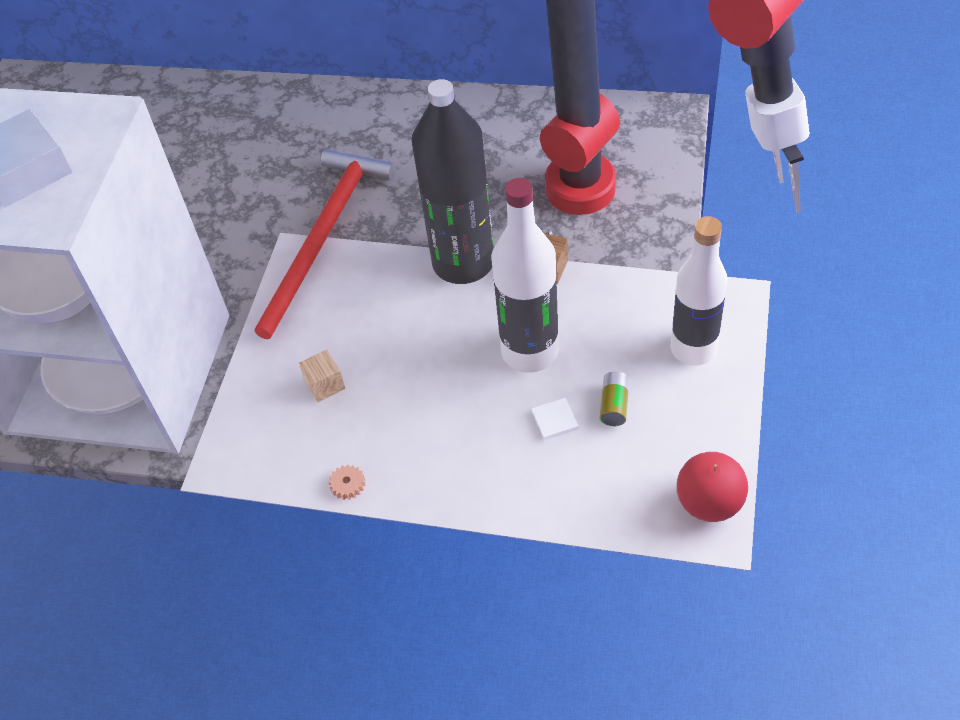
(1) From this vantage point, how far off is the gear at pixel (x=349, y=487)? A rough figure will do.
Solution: 143cm.
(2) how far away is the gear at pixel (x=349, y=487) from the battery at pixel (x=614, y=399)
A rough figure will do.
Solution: 34cm.
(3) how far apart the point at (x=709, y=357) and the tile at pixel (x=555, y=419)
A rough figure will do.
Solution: 22cm.
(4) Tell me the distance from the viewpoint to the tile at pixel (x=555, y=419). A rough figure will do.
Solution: 147cm.
